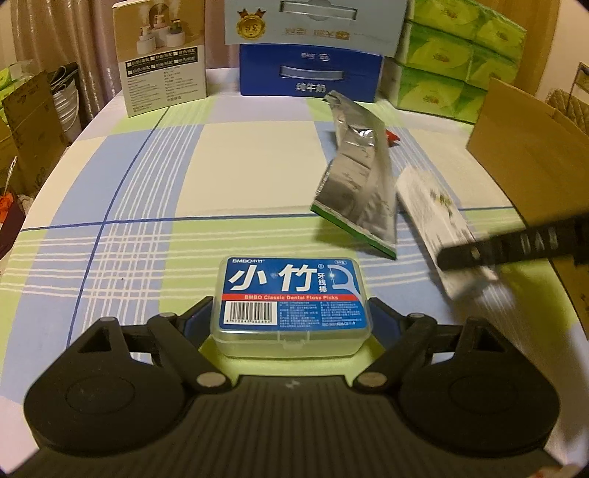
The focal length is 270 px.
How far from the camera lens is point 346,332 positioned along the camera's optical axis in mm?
124

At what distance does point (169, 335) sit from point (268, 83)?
0.412 m

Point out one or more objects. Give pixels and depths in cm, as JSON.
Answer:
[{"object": "blue label", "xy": [290, 298], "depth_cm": 13.3}, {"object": "checked tablecloth", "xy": [147, 205], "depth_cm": 22.8}]

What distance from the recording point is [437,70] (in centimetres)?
36.1

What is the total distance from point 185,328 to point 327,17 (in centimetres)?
42.5

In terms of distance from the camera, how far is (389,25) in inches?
12.44

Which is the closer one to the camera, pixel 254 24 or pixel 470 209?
pixel 470 209

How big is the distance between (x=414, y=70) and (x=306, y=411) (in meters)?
0.487

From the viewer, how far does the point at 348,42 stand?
0.343m

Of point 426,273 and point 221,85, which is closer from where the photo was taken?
point 426,273

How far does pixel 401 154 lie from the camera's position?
1.045 feet

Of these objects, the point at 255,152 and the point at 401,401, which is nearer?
the point at 401,401

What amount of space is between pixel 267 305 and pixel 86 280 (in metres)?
0.157

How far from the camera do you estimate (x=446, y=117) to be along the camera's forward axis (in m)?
0.433

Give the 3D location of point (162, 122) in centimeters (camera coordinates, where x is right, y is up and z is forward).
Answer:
(-18.4, 15.9, 33.3)

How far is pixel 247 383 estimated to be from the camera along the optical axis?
5.9 cm

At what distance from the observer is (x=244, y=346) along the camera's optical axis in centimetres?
12.8

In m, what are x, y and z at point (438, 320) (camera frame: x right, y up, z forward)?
(0.107, -0.063, 0.175)
